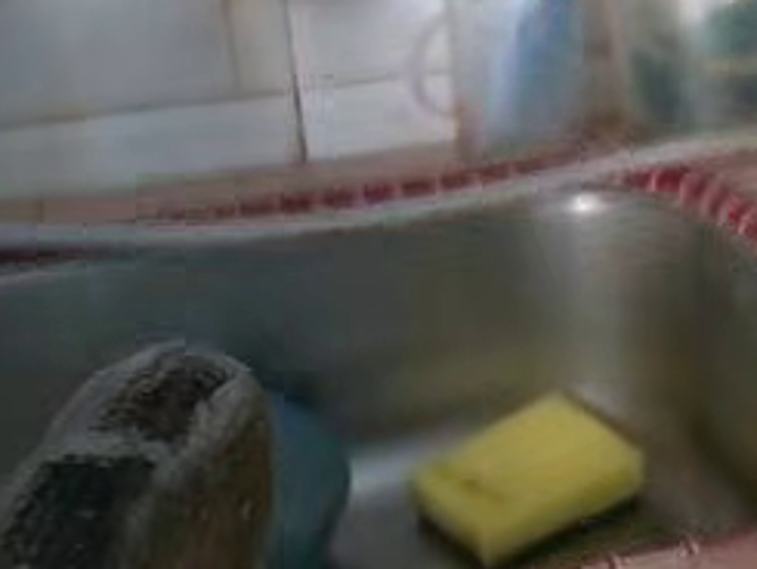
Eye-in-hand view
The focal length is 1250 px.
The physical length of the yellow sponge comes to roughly 3.7 inches.
